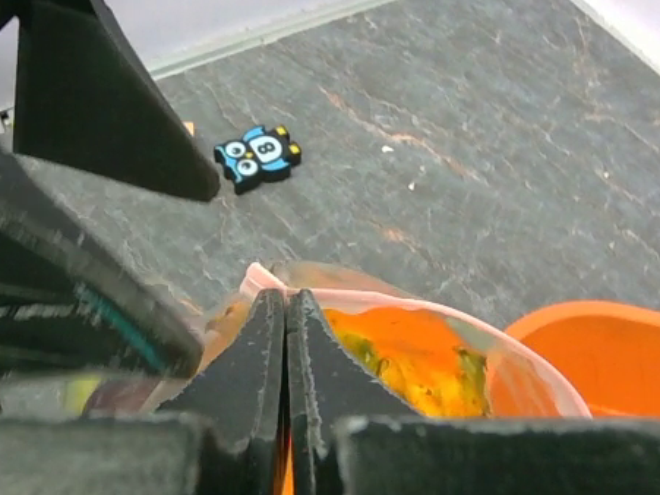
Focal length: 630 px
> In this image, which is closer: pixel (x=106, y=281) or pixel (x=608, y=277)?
pixel (x=106, y=281)
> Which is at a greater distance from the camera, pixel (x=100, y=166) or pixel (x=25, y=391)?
pixel (x=25, y=391)
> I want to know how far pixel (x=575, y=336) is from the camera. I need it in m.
approximately 0.336 m
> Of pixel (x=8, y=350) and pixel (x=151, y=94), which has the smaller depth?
pixel (x=8, y=350)
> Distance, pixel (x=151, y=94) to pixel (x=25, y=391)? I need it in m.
approximately 0.321 m
